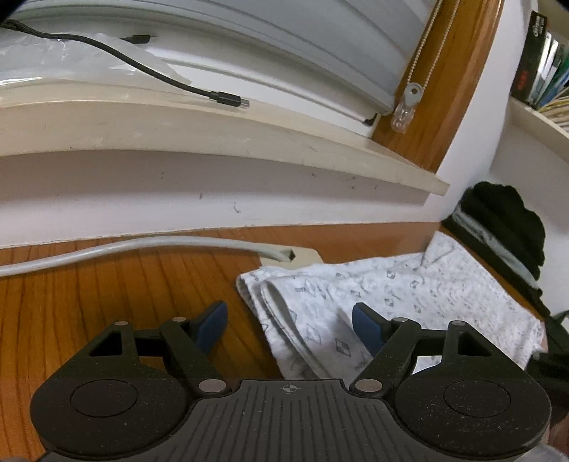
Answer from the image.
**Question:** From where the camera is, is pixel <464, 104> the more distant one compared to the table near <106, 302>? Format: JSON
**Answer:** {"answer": true}

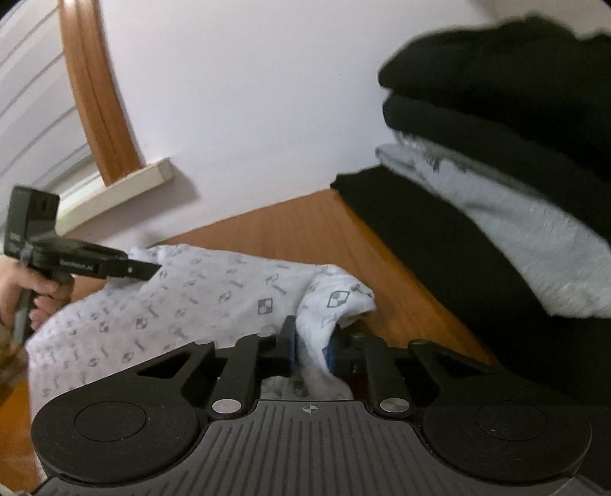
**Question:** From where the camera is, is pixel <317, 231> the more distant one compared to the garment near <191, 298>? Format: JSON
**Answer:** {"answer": true}

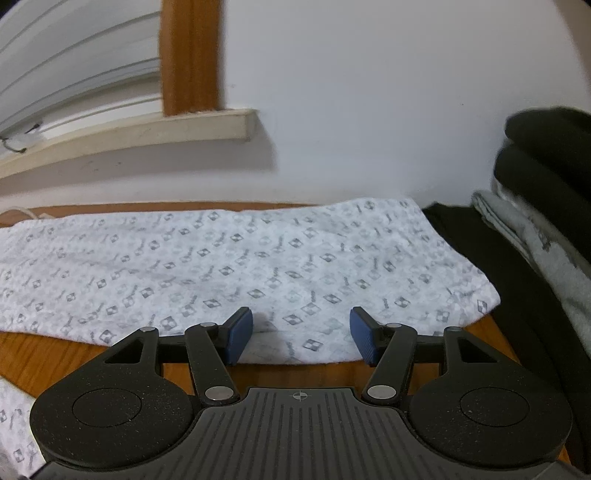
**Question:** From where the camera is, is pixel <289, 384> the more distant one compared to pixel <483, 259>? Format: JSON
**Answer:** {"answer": false}

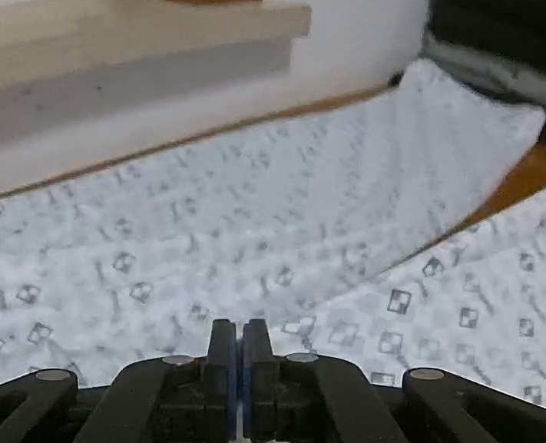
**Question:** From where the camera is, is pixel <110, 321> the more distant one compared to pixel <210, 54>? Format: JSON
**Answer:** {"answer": false}

